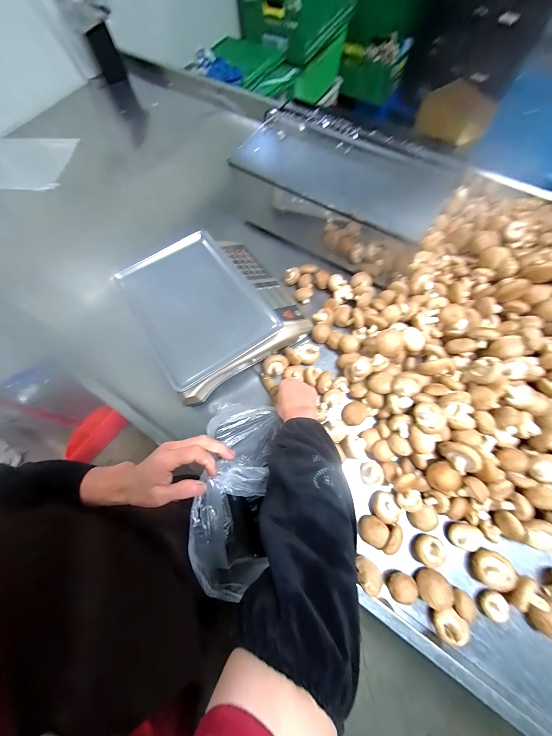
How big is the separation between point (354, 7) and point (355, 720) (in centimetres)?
359.3

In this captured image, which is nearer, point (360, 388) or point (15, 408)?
point (360, 388)

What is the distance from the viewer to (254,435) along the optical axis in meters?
0.43

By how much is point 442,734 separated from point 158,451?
1512 mm

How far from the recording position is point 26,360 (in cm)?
96.5

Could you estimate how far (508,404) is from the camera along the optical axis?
45.5cm

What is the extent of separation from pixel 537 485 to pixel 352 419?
0.31 m

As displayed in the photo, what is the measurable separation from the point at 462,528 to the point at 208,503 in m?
0.45

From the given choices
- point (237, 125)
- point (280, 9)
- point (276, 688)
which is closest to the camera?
point (276, 688)

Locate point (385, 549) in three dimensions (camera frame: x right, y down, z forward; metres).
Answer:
(0.188, 0.312, 0.435)

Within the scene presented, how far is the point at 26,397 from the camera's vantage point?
0.99 metres

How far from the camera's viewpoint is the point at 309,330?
0.59 meters

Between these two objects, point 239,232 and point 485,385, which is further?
point 239,232

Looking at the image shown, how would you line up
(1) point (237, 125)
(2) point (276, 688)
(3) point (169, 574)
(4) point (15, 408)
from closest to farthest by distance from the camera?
(2) point (276, 688) < (3) point (169, 574) < (4) point (15, 408) < (1) point (237, 125)

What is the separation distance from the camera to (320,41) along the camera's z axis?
141.9 cm

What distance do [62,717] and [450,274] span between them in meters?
0.79

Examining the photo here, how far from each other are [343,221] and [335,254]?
4.13 inches

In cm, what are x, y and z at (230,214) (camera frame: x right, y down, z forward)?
(-14.2, -48.0, 78.9)

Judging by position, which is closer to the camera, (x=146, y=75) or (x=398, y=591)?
(x=398, y=591)

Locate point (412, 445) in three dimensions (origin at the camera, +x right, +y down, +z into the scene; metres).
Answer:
(0.247, 0.140, 0.458)

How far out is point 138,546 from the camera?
0.976 ft

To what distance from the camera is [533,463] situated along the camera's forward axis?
42.6 cm

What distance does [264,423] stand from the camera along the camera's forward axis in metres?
0.45
